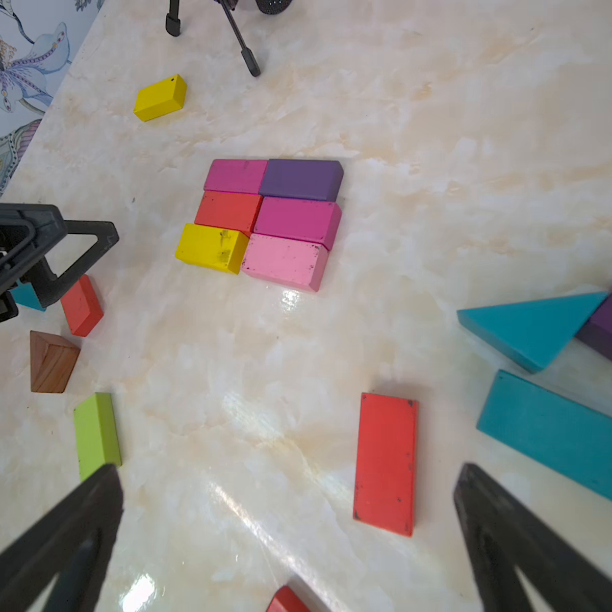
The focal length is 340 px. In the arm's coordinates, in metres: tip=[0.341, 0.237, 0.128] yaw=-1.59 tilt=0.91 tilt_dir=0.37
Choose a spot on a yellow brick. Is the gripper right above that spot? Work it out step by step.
Yellow brick: pixel (211, 247)
Spot straight below the gripper: (371, 461)
Error right in the picture ≈ -0.117 m
Error up in the picture ≈ 0.143 m
Picture right, in the arm's axes = (cos(yaw), sin(yaw)) = (cos(-1.59), sin(-1.59)) = (-0.019, -1.000)
Picture up, in the arm's axes = (-sin(yaw), cos(yaw)) = (1.000, -0.019)
Move = error right × picture right + error up × picture up = -0.117 × (-0.019, -1.000) + 0.143 × (1.000, -0.019) = (0.145, 0.114) m
Target = tip + move = (0.341, 0.237) + (0.145, 0.114) = (0.486, 0.351) m
Length of the move = √(0.145² + 0.114²) = 0.184 m
Lined up (within 0.02 m)? 0.184 ≥ 0.02, so no
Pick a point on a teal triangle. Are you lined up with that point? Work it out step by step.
Teal triangle: pixel (528, 330)
Spot straight below the gripper: (371, 461)
Error right in the picture ≈ 0.079 m
Error up in the picture ≈ 0.055 m
Picture right, in the arm's axes = (cos(yaw), sin(yaw)) = (cos(-1.59), sin(-1.59)) = (-0.019, -1.000)
Picture up, in the arm's axes = (-sin(yaw), cos(yaw)) = (1.000, -0.019)
Move = error right × picture right + error up × picture up = 0.079 × (-0.019, -1.000) + 0.055 × (1.000, -0.019) = (0.053, -0.080) m
Target = tip + move = (0.341, 0.237) + (0.053, -0.080) = (0.394, 0.157) m
Length of the move = √(0.053² + (-0.080)²) = 0.096 m
Lined up (within 0.02 m)? 0.096 ≥ 0.02, so no
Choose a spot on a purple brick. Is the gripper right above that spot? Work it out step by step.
Purple brick: pixel (303, 179)
Spot straight below the gripper: (371, 461)
Error right in the picture ≈ -0.035 m
Error up in the picture ≈ 0.175 m
Picture right, in the arm's axes = (cos(yaw), sin(yaw)) = (cos(-1.59), sin(-1.59)) = (-0.019, -1.000)
Picture up, in the arm's axes = (-sin(yaw), cos(yaw)) = (1.000, -0.019)
Move = error right × picture right + error up × picture up = -0.035 × (-0.019, -1.000) + 0.175 × (1.000, -0.019) = (0.176, 0.032) m
Target = tip + move = (0.341, 0.237) + (0.176, 0.032) = (0.517, 0.269) m
Length of the move = √(0.176² + 0.032²) = 0.179 m
Lined up (within 0.02 m)? 0.179 ≥ 0.02, so no
